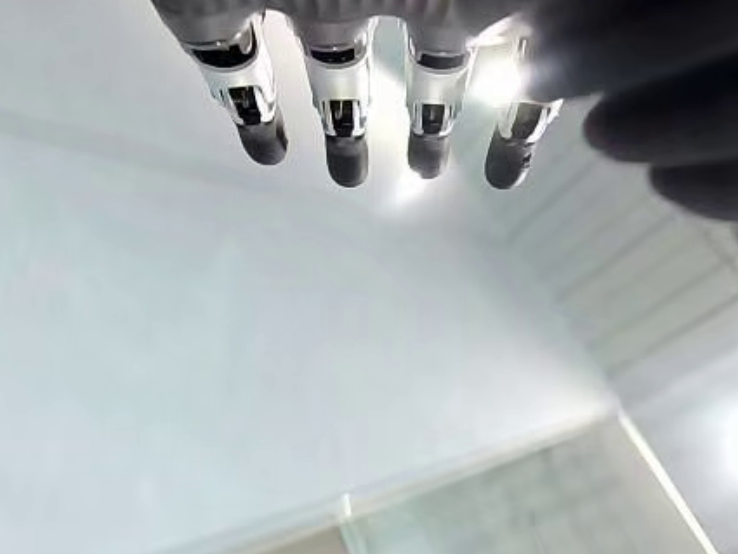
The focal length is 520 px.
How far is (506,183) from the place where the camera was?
19.9 centimetres

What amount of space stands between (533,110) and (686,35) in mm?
110

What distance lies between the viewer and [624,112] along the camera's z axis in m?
0.060

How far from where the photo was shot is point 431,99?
164 mm

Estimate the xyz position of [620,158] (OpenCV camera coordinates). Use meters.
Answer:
(0.032, -0.015, 0.064)

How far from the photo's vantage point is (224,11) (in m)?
0.092

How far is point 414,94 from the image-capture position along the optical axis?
16.8 centimetres

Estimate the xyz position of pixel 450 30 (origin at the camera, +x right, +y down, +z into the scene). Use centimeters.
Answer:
(1.3, -3.8, 8.0)

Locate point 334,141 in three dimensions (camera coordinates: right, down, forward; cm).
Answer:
(-1.2, -4.8, 19.2)

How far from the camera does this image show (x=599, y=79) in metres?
0.059

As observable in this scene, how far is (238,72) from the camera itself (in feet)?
0.499

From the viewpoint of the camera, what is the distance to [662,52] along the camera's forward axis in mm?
53

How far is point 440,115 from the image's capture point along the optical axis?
17.1 cm
